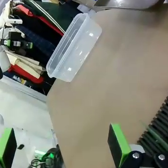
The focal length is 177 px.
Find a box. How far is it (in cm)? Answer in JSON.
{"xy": [75, 48], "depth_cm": 73.3}
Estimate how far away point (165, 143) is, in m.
0.25
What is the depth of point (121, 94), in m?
0.45
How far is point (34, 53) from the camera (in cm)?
204.6
